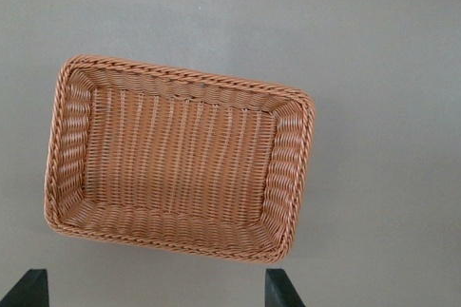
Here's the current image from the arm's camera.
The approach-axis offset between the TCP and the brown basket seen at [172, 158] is forty centimetres.
